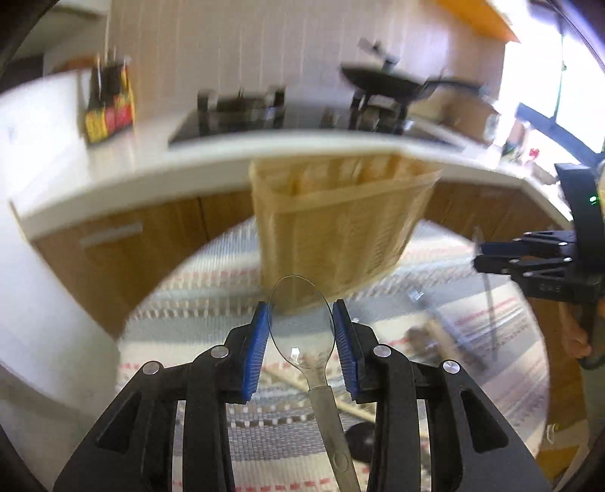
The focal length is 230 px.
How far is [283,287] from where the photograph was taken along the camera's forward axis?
133 millimetres

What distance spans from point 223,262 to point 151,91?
761 mm

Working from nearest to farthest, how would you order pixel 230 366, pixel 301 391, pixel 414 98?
1. pixel 230 366
2. pixel 301 391
3. pixel 414 98

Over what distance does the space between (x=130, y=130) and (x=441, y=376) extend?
2.684 ft

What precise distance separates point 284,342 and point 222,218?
0.284 meters

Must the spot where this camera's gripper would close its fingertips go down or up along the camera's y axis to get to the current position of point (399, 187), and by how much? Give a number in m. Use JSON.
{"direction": "up", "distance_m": 0.089}

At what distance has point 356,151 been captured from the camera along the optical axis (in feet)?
0.740

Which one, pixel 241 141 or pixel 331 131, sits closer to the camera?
pixel 241 141

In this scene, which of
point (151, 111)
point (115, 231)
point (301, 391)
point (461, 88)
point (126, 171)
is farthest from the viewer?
point (151, 111)

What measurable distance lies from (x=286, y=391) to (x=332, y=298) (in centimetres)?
11.5

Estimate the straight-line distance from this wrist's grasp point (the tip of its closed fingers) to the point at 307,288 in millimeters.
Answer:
14

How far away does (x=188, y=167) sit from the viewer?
26.7 centimetres

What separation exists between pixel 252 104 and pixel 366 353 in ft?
1.866

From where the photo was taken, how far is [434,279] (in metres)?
0.290

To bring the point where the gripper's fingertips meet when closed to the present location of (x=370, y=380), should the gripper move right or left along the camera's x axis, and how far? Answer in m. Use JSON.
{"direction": "right", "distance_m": 0.023}

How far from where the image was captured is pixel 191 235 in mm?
355

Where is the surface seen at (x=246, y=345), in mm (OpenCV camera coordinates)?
(-22, 37, 84)

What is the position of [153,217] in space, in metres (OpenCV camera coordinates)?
(-0.229, -0.053, 0.305)

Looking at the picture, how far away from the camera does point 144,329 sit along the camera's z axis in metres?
0.213

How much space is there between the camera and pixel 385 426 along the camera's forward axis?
46 millimetres

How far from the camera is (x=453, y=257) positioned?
1.054 ft

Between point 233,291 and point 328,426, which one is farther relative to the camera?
point 233,291

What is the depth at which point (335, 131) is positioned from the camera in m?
0.393

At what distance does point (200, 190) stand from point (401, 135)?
44.3 cm

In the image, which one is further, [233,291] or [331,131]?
[331,131]

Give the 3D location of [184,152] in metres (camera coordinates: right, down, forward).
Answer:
(-0.171, -0.144, 0.285)

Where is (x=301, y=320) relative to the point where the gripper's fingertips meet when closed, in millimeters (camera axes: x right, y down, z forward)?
(0, 3, -6)
